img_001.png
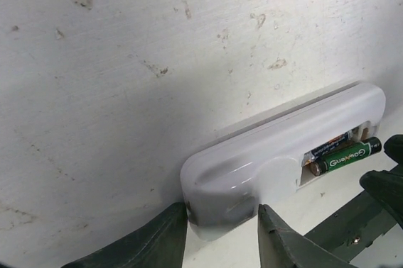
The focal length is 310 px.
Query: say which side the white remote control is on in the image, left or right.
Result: Right
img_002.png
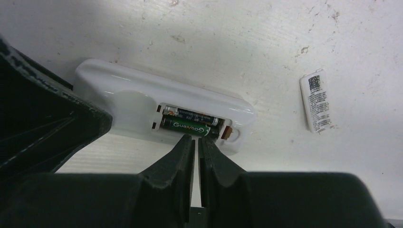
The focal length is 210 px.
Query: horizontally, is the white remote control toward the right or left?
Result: Left
